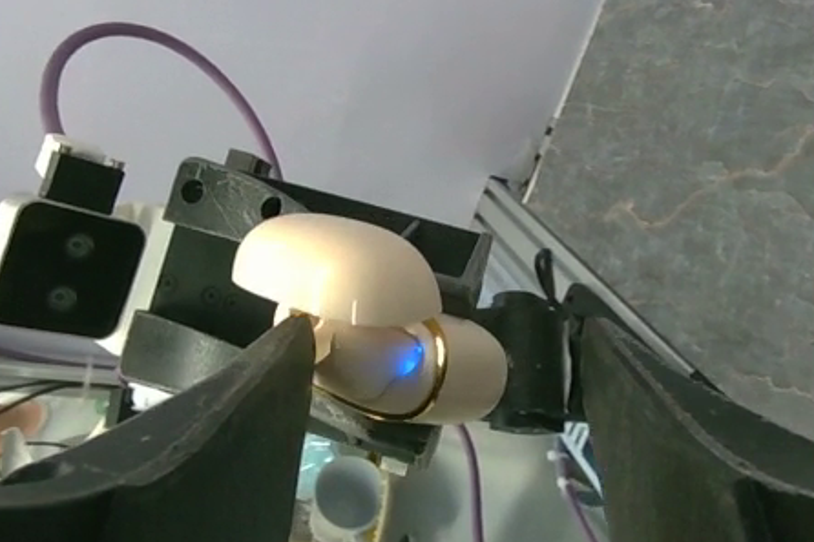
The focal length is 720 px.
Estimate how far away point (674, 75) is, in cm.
55.3
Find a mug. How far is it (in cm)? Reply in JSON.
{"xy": [349, 484], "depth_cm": 80.4}
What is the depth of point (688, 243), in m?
0.51
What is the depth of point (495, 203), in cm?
76.1
